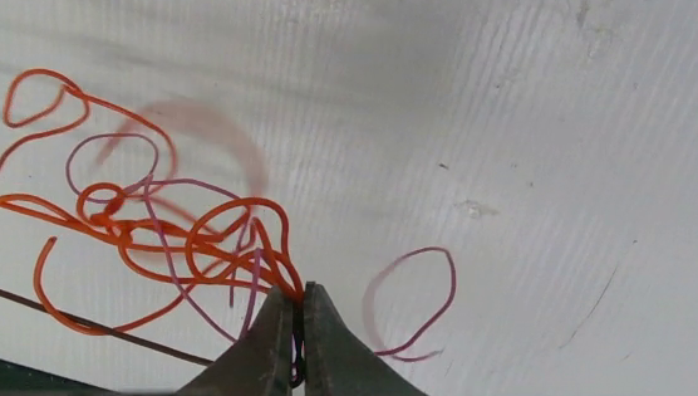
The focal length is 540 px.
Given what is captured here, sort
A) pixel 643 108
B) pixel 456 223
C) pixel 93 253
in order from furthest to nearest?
pixel 93 253 → pixel 456 223 → pixel 643 108

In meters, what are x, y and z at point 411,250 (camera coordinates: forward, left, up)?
(0.247, -0.027, -0.024)

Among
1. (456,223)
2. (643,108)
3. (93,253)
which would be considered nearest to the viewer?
(643,108)

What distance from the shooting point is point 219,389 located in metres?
0.076

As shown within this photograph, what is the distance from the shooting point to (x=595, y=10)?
7.97 inches

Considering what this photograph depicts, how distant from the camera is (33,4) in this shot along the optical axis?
21.9 cm

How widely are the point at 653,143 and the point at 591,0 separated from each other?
0.198 ft

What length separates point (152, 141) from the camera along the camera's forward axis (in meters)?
0.238

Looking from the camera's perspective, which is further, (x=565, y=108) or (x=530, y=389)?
(x=530, y=389)

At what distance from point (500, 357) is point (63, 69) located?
24.1 centimetres

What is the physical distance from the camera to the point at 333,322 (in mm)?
109

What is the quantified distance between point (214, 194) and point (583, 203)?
0.520 ft

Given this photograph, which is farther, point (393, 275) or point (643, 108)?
point (393, 275)

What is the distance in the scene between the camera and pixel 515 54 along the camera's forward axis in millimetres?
211

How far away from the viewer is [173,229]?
255 mm

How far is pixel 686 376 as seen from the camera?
0.259 m

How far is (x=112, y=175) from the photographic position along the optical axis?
247 millimetres

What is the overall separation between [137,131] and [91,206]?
1.94 inches

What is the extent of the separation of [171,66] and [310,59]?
0.059 metres

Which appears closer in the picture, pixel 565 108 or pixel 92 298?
pixel 565 108

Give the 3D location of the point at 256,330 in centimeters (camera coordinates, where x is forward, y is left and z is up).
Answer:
(10.5, 1.8, -2.6)

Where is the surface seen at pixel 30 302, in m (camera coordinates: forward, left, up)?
(0.282, 0.176, -0.057)

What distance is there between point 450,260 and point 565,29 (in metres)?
0.104
